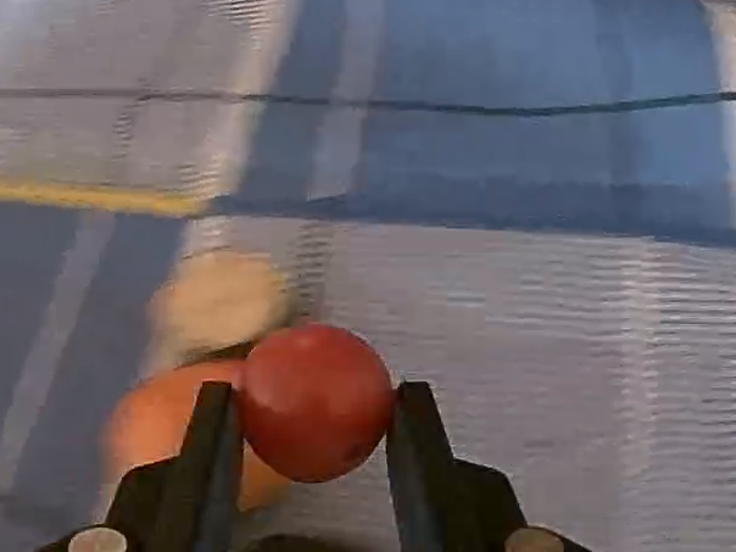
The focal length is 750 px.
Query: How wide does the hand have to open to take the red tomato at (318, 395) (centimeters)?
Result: 2.2
